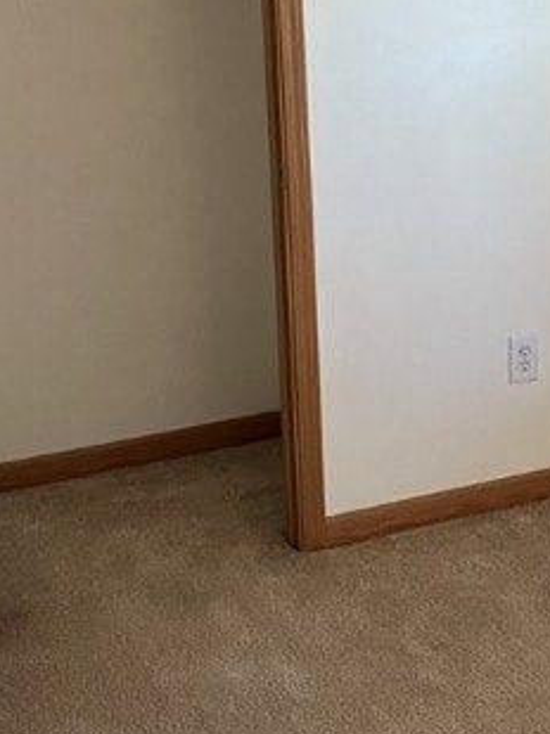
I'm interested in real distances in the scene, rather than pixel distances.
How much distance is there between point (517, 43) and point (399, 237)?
1.75ft

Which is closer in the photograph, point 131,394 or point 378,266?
point 378,266

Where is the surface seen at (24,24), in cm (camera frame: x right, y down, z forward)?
(-63, -86, 353)

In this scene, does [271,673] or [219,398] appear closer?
[271,673]

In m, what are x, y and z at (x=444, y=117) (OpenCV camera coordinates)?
(0.39, -0.58, 3.21)

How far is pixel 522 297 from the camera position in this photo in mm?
3432

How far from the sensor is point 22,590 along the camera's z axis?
10.9 feet

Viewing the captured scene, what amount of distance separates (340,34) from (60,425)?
139cm

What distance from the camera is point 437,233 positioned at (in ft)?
10.8

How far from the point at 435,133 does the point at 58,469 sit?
140cm

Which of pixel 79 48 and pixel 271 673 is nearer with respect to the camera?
pixel 271 673

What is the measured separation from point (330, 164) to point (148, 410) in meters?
1.09

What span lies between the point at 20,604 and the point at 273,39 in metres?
1.37

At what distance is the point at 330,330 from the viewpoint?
3.28 metres

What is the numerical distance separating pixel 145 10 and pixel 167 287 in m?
0.75

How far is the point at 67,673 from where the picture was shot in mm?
2977

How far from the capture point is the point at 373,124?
10.4 ft

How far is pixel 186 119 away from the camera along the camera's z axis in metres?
3.74

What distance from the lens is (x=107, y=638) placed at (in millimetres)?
3097

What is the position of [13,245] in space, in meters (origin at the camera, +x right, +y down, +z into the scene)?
(-0.67, -0.32, 3.69)

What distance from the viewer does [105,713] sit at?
112 inches
